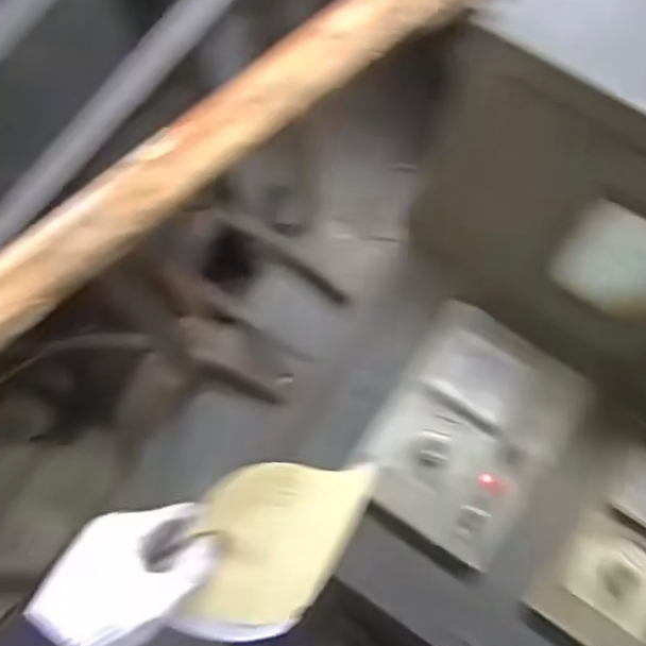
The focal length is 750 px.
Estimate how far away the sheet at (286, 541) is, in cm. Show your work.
Opposite edges: (169, 626), (377, 469)
Physical size ≈ 18.8 cm
Size in the image = √((377 − 169)² + (626 − 469)²) = 261 px
Distance = focal length × physical size / size in the image = 750 × 18.8 / 261 = 54.0 cm
